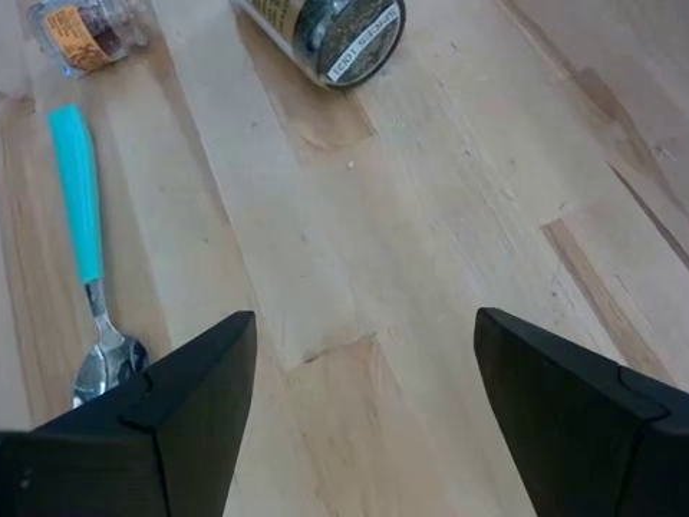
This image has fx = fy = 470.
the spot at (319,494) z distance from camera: 19.0 centimetres.
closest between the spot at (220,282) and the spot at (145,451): The spot at (145,451).
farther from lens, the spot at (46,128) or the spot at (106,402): The spot at (46,128).
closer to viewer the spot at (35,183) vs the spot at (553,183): The spot at (553,183).
